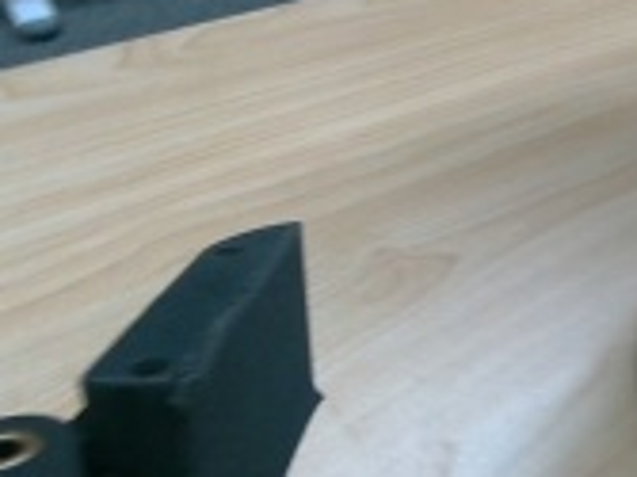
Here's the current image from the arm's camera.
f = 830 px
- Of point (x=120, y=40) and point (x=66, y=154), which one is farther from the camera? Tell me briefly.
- Of point (x=66, y=154) and point (x=120, y=40), the one with the larger depth is point (x=120, y=40).
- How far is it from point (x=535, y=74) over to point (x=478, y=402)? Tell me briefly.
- In the real scene, point (x=535, y=74) and point (x=478, y=402) are separated by 18.8 cm, point to point.
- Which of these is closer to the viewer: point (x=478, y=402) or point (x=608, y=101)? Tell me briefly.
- Looking at point (x=478, y=402) and point (x=608, y=101), what sits nearer the lens is point (x=478, y=402).
